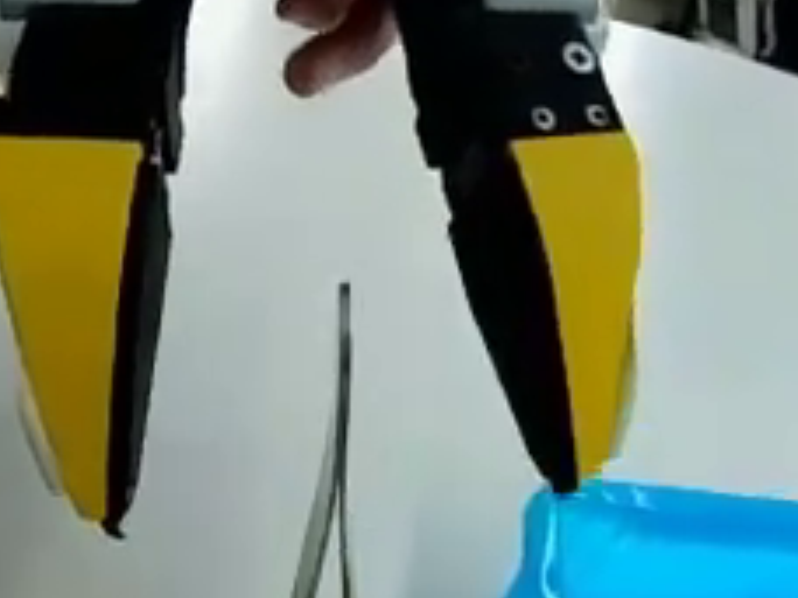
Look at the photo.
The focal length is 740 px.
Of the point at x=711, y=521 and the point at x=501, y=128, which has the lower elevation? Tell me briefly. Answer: The point at x=711, y=521 is lower.
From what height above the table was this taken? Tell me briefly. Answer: The camera is at 19.2 centimeters.
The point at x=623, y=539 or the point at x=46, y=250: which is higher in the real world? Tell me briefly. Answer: It's the point at x=46, y=250.
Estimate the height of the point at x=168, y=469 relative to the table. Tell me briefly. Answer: It's 0.0 centimeters up.
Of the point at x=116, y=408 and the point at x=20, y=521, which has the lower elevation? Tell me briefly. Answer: The point at x=20, y=521 is lower.
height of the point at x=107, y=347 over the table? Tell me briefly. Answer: It's 13.1 centimeters up.
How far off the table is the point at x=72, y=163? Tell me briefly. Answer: It's 14.6 centimeters up.
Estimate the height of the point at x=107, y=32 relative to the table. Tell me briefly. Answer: Its height is 15.7 centimeters.
